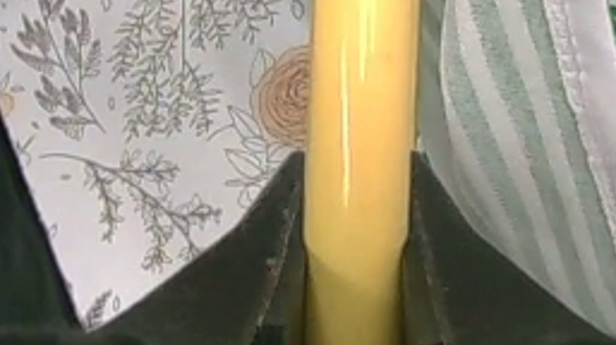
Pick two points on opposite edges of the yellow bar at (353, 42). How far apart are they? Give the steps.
True span ≈ 1.1 cm
Edges: (311, 40), (414, 45)
Apparent span = √((414 - 311)² + (45 - 40)²) = 103 px
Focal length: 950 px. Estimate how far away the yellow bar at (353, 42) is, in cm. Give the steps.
Depth = focal length × true span / apparent span = 950 × 1.1 / 103 = 10.1 cm
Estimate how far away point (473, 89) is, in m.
0.162
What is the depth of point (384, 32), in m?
0.103
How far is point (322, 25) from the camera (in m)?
0.105
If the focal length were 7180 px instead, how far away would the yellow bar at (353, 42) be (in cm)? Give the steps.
Depth = focal length × true span / apparent span = 7180 × 1.1 / 103 = 76.7 cm
